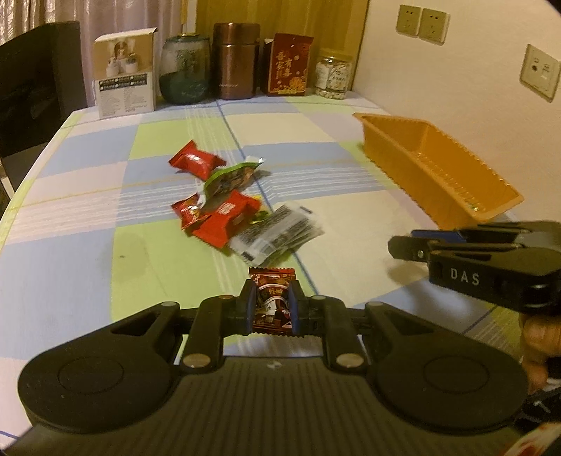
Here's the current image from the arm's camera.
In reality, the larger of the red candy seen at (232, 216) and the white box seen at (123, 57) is the white box.
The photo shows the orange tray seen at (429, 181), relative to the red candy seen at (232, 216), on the right.
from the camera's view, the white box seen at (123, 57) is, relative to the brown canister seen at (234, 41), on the left.
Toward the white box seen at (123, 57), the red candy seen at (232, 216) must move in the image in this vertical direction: up.
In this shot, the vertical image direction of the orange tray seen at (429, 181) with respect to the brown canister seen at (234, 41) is down.
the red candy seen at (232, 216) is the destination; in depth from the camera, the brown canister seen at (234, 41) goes closer
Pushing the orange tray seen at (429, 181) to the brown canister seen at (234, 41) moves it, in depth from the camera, farther
